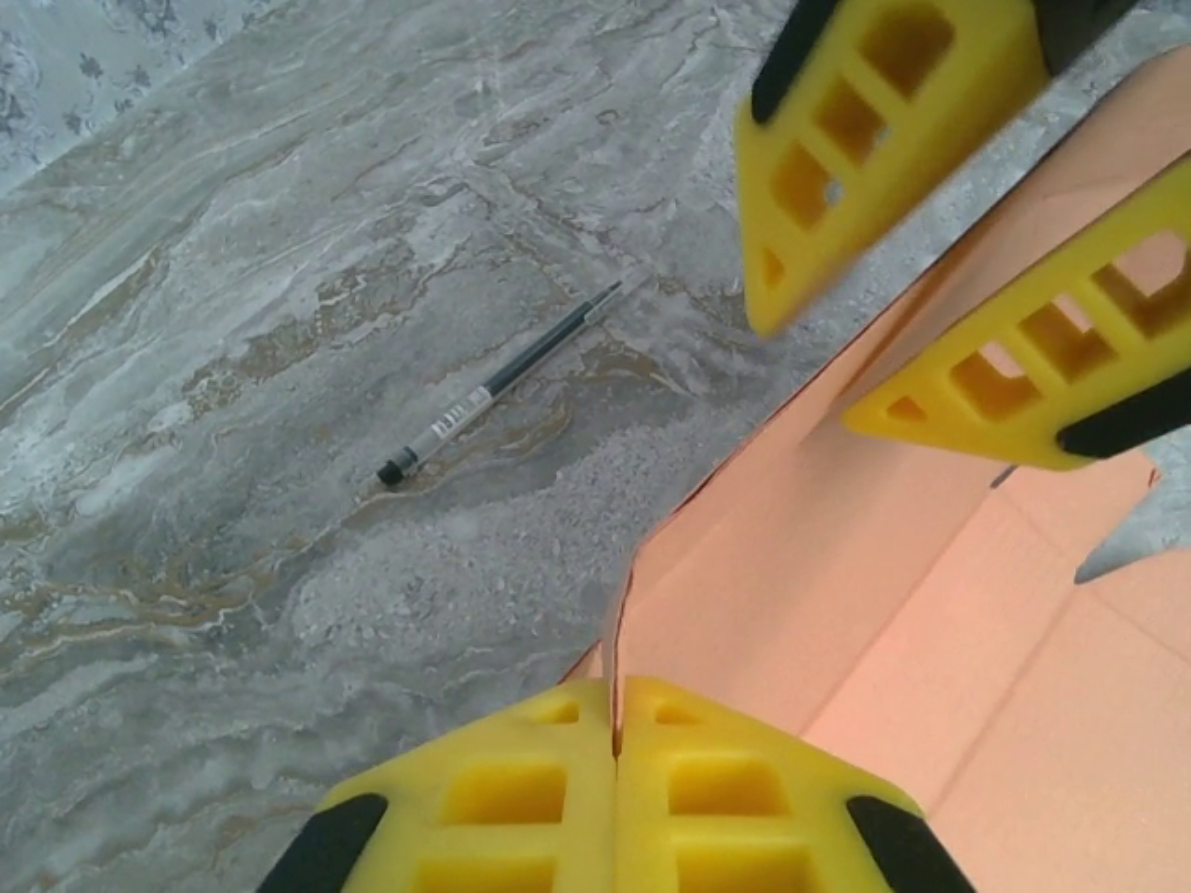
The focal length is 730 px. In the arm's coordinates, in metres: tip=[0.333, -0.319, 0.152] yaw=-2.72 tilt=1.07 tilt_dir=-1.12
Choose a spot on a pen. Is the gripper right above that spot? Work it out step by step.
Pen: pixel (443, 428)
Going straight down, the gripper lands at: (641, 857)
Offset right in the image ≈ -0.072 m
Offset up in the image ≈ 0.142 m
Image right, in the arm's axes = (cos(yaw), sin(yaw)) = (cos(-2.72), sin(-2.72)) = (-0.912, -0.409)
Image up, in the arm's axes = (-sin(yaw), cos(yaw)) = (0.409, -0.912)
Move = offset right · image right + offset up · image up = -0.072 · (-0.912, -0.409) + 0.142 · (0.409, -0.912) = (0.124, -0.100) m
Target = tip + move = (0.333, -0.319) + (0.124, -0.100) = (0.457, -0.419) m
Length of the move = √(0.124² + (-0.100)²) = 0.159 m
Lined up (within 0.02 m)? 0.159 ≥ 0.02, so no
